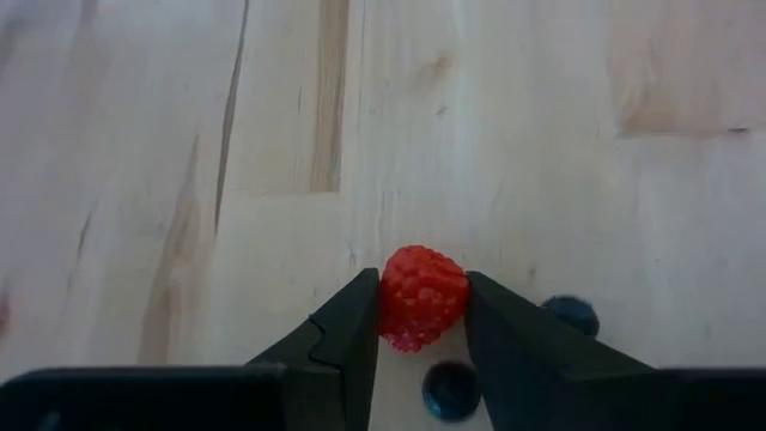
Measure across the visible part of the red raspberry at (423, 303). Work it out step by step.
Real span ≈ 2.5 cm
Opposite edges: (423, 347), (425, 247)
Apparent span = √((425 − 423)² + (347 − 247)²) = 100 px
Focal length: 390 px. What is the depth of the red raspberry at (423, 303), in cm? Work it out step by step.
Depth = focal length × real span / apparent span = 390 × 2.5 / 100 = 9.8 cm
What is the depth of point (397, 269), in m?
0.097
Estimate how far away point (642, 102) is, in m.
0.118
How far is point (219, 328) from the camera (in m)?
0.123
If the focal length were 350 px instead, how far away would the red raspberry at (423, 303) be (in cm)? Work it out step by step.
Depth = focal length × real span / apparent span = 350 × 2.5 / 100 = 8.8 cm
